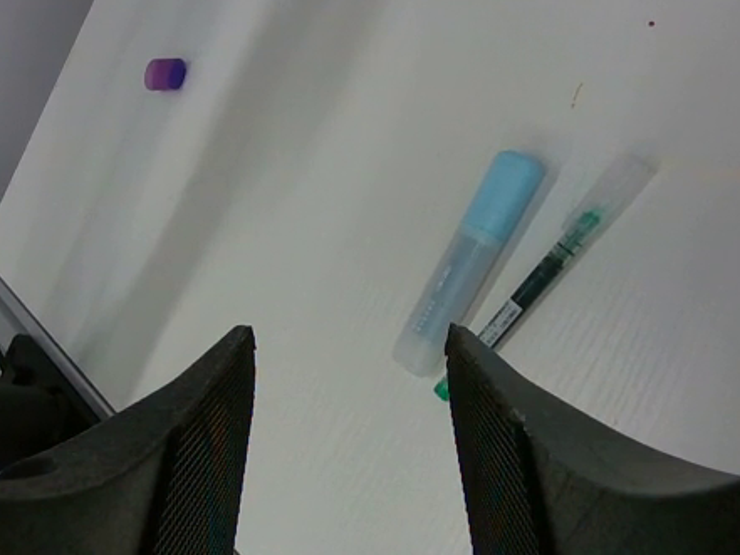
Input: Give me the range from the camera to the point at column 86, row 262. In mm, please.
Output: 531 mm.
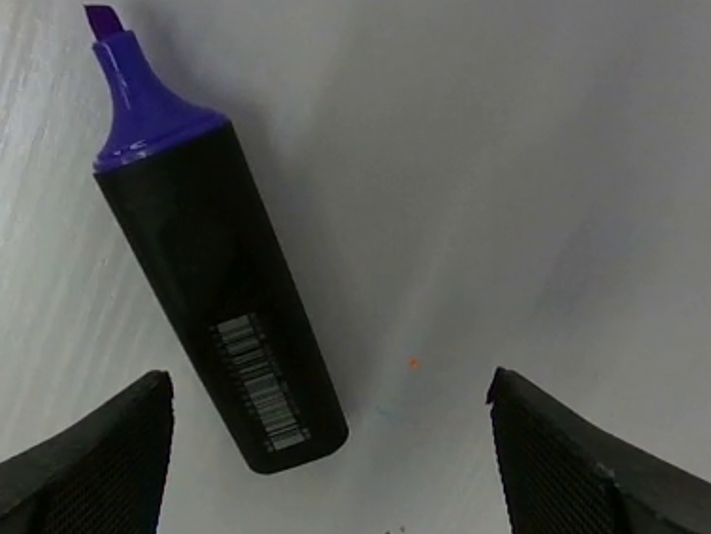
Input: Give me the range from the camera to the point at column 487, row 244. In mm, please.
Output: 158 mm.
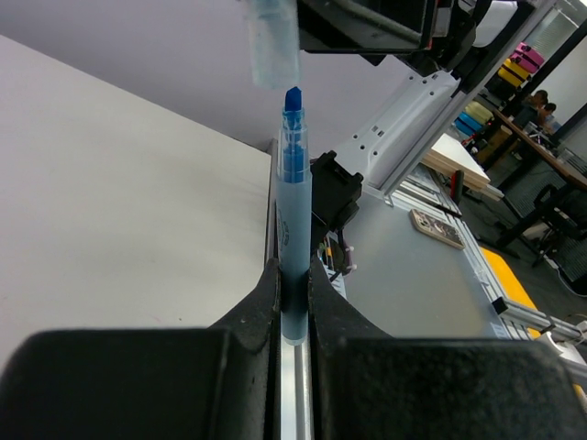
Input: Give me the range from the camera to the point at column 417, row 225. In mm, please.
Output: 813 mm.
